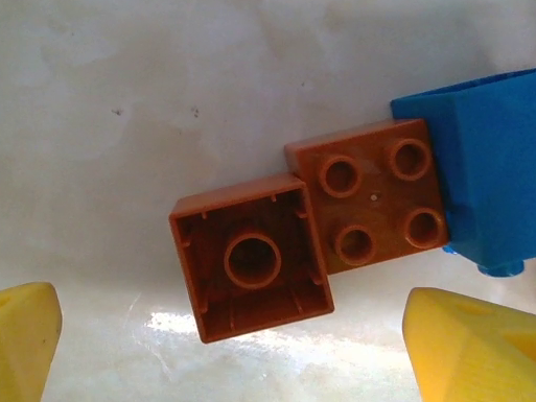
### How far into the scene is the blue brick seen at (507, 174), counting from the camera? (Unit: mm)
84

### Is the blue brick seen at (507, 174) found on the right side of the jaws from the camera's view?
yes

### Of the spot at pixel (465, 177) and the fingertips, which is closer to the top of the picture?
the spot at pixel (465, 177)

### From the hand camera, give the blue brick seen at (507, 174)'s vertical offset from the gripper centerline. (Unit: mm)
up 32

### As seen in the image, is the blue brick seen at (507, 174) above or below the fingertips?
above

